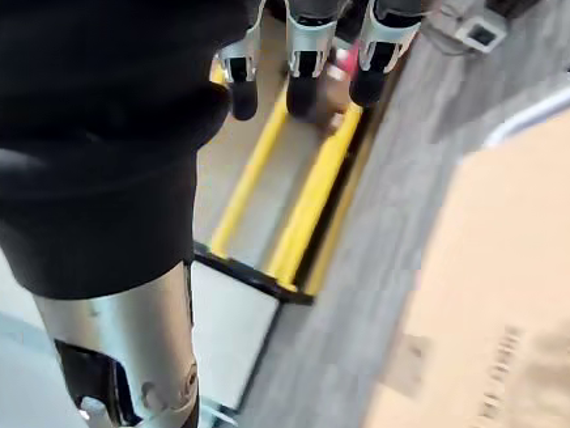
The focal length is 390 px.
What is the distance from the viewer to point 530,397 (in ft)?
0.676

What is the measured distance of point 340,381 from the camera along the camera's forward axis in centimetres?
145.8

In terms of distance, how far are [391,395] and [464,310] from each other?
0.085 m

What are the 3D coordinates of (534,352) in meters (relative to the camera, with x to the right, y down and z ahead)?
(0.124, 0.069, 0.216)

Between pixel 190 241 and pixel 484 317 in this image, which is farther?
pixel 484 317

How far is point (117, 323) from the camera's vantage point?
0.086m

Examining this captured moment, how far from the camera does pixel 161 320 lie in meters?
0.092

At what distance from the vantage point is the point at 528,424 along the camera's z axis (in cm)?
20.0

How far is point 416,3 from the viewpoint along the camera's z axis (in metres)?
0.100

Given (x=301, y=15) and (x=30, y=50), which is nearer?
(x=30, y=50)

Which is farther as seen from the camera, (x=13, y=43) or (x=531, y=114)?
(x=531, y=114)

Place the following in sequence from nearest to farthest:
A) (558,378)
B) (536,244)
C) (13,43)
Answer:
(13,43) → (558,378) → (536,244)

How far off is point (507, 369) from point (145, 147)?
237mm

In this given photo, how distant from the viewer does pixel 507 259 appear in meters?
0.262

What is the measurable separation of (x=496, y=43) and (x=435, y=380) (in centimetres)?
155.2

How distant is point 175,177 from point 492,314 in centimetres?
24.5

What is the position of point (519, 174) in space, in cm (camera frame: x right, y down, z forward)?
(15.9, -2.7, 29.0)

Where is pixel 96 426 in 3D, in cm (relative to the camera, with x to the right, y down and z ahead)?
(-5.2, 5.8, 10.6)

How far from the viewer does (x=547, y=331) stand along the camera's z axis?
214 mm

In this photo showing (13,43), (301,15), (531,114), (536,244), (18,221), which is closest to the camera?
(13,43)

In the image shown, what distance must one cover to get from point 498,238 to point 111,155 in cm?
28.3

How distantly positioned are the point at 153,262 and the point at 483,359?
0.741ft

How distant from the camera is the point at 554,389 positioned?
197 millimetres
